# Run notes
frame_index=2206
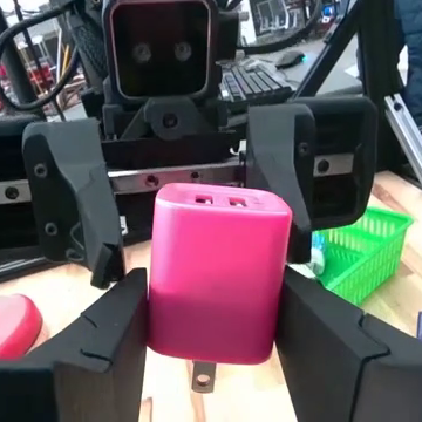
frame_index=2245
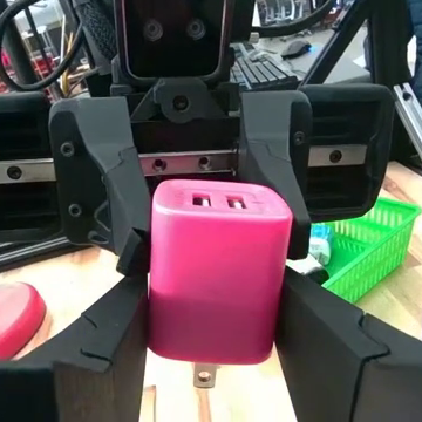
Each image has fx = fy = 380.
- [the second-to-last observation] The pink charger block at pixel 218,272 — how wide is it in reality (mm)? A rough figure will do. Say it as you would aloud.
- Thirty-one millimetres.
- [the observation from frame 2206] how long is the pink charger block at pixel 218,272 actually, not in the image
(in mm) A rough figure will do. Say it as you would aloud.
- Forty-four millimetres.
